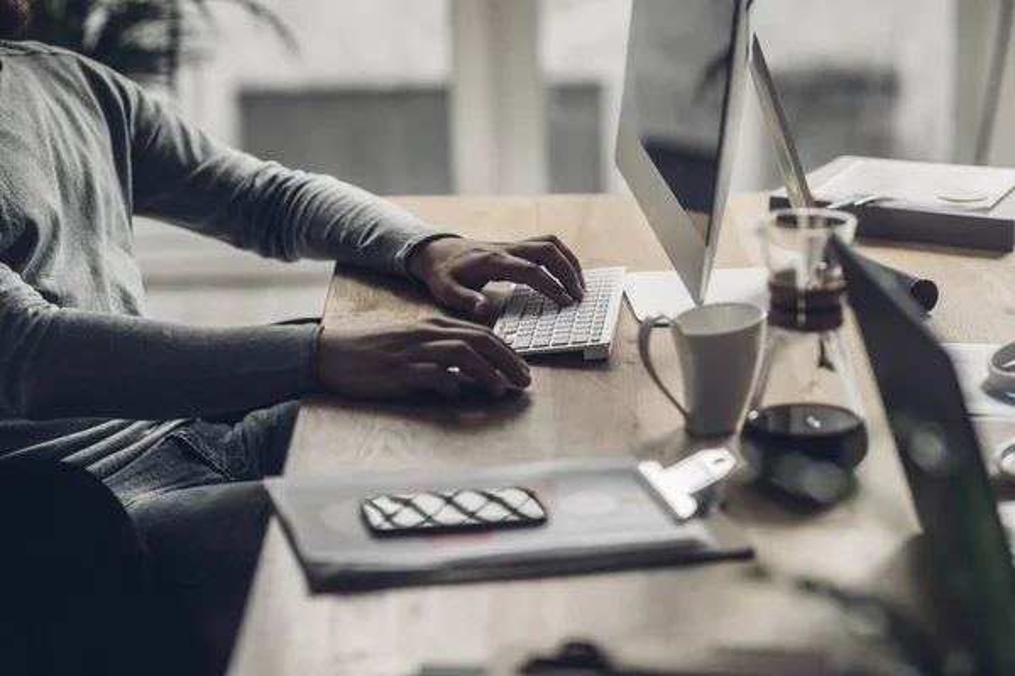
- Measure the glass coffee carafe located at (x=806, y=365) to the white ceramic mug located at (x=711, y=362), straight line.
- Around 0.11 m.
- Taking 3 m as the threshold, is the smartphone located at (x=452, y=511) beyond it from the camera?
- No.
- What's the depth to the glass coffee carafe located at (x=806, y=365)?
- Around 1.71 m.
